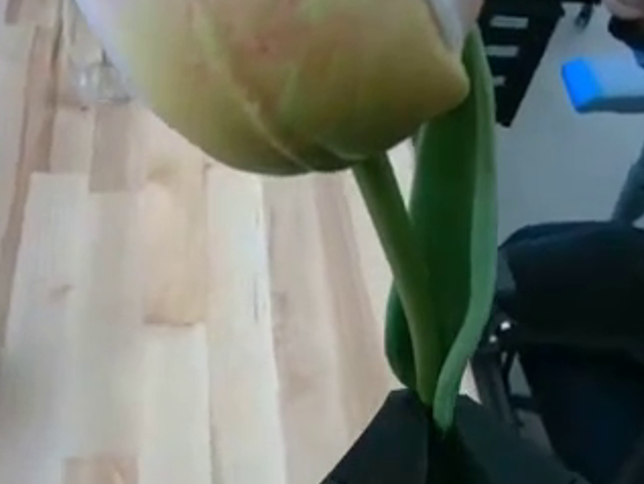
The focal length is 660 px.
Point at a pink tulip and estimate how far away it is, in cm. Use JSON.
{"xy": [279, 35], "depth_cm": 7.3}
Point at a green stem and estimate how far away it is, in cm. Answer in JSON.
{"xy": [374, 175], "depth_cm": 9.1}
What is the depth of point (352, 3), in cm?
7.3
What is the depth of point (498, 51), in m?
0.882
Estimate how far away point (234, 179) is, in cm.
56.6
